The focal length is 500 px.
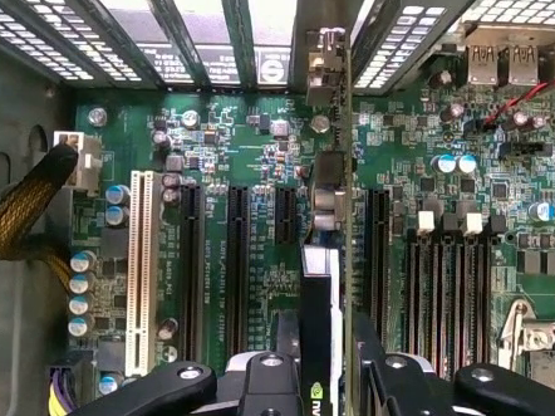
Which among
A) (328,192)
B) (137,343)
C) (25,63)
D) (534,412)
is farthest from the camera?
(137,343)

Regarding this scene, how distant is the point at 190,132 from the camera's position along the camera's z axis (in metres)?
0.22

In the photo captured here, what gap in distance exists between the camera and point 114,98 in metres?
0.22

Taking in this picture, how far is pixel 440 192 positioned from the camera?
223mm

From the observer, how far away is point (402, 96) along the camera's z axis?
22.4 cm

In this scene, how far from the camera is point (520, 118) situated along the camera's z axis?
0.697 feet

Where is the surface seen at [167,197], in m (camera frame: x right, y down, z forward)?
(-0.048, -0.004, 0.216)

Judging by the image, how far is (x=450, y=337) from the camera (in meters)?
0.22

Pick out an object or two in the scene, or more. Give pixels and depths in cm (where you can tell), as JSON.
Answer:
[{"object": "motherboard", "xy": [448, 223], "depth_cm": 20.8}, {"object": "gpu", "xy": [317, 273]}]

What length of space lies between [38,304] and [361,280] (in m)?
0.14

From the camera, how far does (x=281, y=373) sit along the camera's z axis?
104 mm

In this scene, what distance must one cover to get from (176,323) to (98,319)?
3.4 centimetres

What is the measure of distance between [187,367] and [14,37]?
119 millimetres

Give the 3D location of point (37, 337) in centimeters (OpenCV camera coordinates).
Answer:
(-10.0, 5.4, 20.6)

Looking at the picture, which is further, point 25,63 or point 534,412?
point 25,63

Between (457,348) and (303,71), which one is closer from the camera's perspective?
(303,71)

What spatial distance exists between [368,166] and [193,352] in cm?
11.3

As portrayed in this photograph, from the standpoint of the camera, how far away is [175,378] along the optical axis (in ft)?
0.34
